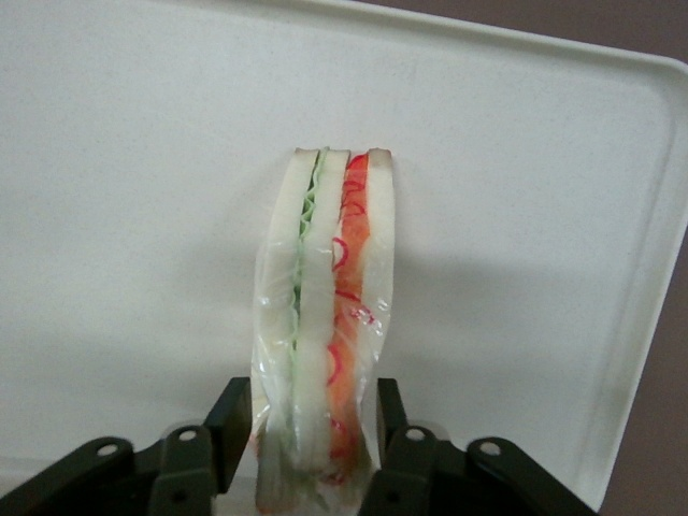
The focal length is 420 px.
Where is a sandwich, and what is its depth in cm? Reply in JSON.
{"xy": [324, 332], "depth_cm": 14.6}
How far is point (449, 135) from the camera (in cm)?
19.8
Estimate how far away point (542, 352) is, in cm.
22.1
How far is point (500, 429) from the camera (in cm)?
23.0
